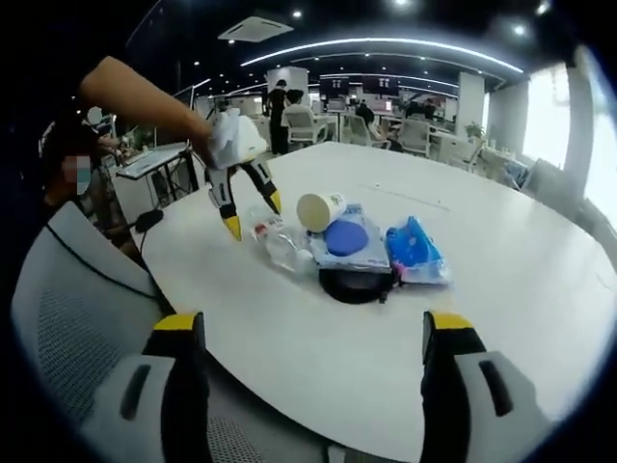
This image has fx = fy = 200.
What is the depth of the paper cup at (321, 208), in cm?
35.1
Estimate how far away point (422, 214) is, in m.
0.454
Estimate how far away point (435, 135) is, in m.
2.325
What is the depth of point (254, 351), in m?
0.200
